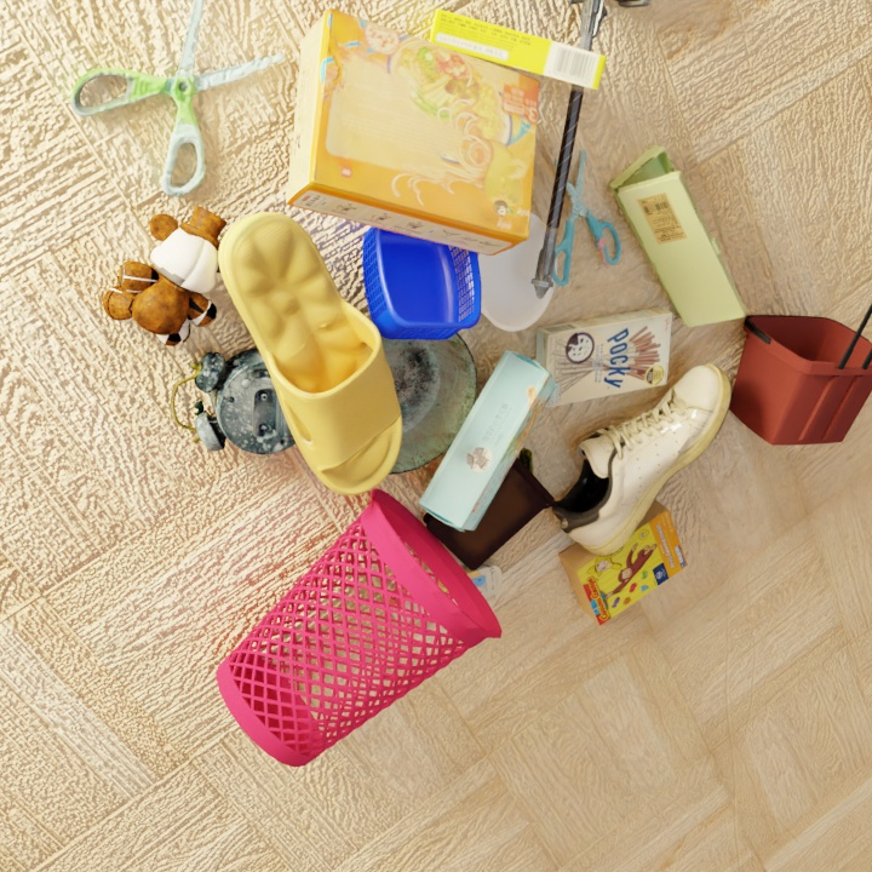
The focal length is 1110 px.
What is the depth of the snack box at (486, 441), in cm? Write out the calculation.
Opposite edges: (535, 361), (442, 523)
Physical size ≈ 18.0 cm
Apparent size = √((535 - 442)² + (523 - 361)²) = 187 px
Depth = focal length × physical size / apparent size = 1110 × 18.0 / 187 = 106.8 cm
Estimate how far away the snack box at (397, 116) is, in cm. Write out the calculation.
Opposite edges: (296, 100), (535, 159)
Physical size ≈ 20.3 cm
Apparent size = √((535 - 296)² + (159 - 100)²) = 246 px
Depth = focal length × physical size / apparent size = 1110 × 20.3 / 246 = 91.6 cm
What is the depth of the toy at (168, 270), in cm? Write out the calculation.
Opposite edges: (216, 214), (145, 330)
Physical size ≈ 11.0 cm
Apparent size = √((216 - 145)² + (330 - 214)²) = 136 px
Depth = focal length × physical size / apparent size = 1110 × 11.0 / 136 = 89.8 cm
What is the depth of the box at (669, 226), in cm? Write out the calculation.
Opposite edges: (636, 159), (718, 323)
Physical size ≈ 18.4 cm
Apparent size = √((718 - 636)² + (323 - 159)²) = 183 px
Depth = focal length × physical size / apparent size = 1110 × 18.4 / 183 = 111.6 cm
